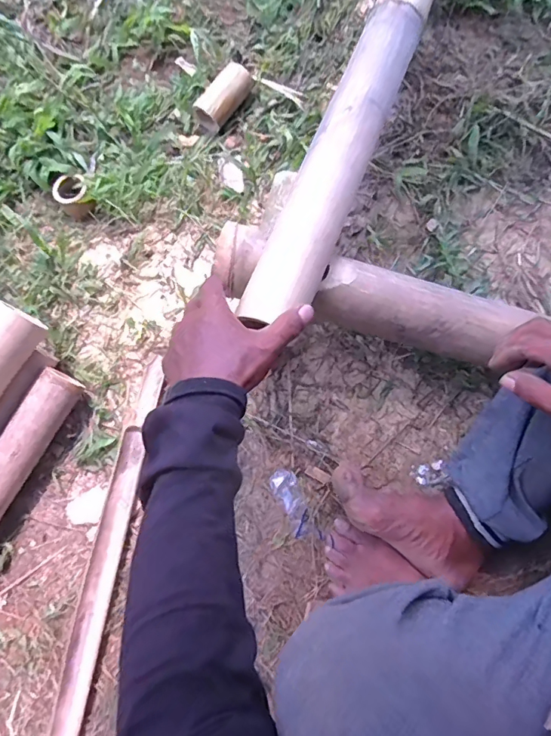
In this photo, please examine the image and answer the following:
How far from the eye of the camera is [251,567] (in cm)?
60.0

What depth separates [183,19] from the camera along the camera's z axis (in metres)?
0.766

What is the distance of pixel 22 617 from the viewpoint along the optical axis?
23.93 inches

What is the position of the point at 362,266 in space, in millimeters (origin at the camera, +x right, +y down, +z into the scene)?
(103, -120, 536)

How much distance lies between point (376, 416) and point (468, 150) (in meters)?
0.424

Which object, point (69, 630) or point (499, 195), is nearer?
point (69, 630)

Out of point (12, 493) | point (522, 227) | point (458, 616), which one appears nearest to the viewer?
point (458, 616)

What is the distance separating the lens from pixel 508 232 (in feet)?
2.249

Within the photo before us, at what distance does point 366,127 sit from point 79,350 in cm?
48.6

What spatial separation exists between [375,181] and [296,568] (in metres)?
0.570

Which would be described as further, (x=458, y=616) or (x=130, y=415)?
(x=130, y=415)

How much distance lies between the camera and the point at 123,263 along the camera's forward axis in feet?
2.226

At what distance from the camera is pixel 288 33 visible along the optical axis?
2.352ft

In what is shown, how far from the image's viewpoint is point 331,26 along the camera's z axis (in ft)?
2.438

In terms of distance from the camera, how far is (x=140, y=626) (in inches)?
10.94

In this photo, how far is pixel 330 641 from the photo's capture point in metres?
0.257

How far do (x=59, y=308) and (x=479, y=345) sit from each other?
57.5 cm

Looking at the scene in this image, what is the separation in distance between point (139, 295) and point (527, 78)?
684 millimetres

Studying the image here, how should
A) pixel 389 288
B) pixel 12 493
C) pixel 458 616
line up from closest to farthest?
pixel 458 616
pixel 389 288
pixel 12 493

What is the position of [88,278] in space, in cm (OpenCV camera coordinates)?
(-27.7, -13.3, 67.5)

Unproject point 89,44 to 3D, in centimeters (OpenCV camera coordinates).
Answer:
(-31.0, -53.8, 75.8)

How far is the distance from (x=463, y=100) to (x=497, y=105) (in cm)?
5.2
